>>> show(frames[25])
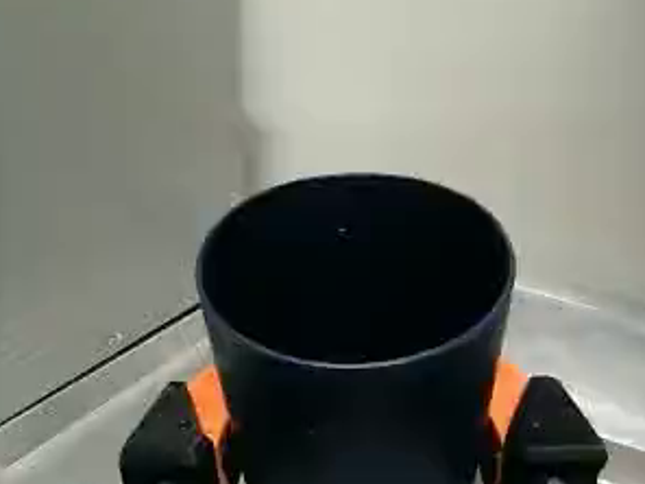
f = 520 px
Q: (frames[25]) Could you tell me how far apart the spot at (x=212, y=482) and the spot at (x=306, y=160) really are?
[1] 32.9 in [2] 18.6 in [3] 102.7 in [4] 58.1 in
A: [2]
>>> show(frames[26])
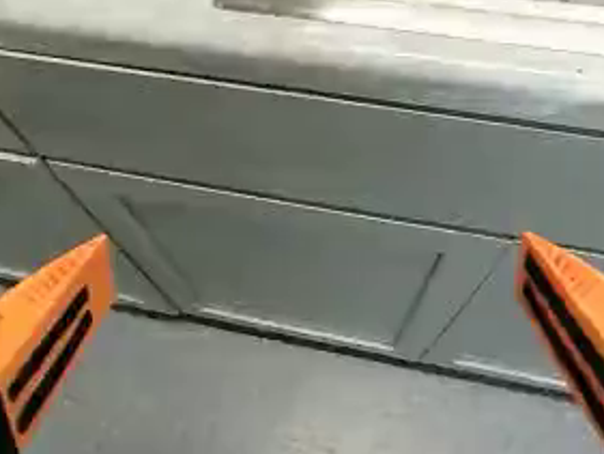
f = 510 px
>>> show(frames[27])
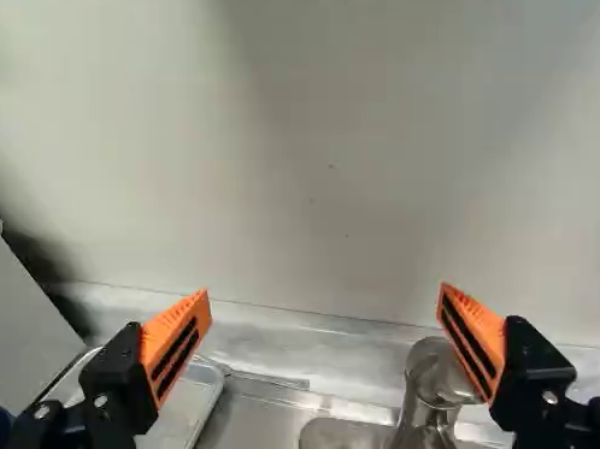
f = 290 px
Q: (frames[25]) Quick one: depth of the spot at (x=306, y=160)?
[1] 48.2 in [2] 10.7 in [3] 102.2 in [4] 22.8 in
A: [4]
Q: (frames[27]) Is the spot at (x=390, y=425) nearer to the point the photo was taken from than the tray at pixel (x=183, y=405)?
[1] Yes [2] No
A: [1]
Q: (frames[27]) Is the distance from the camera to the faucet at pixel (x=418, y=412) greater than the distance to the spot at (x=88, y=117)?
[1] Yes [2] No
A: [2]
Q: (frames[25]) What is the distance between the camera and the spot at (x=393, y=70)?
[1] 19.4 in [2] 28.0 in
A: [1]
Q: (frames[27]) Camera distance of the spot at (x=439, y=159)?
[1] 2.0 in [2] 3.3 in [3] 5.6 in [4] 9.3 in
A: [4]
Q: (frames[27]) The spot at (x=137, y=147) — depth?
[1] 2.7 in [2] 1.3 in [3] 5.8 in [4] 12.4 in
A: [4]
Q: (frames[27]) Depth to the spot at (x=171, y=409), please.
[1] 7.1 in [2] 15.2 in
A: [2]
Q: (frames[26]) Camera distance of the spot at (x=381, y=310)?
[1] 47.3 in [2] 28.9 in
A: [2]
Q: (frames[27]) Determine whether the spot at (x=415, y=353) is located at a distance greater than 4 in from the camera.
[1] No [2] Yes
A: [2]
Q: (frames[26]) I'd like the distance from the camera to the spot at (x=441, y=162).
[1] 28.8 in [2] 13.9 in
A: [2]
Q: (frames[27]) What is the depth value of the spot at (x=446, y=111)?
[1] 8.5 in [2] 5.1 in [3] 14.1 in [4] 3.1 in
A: [1]
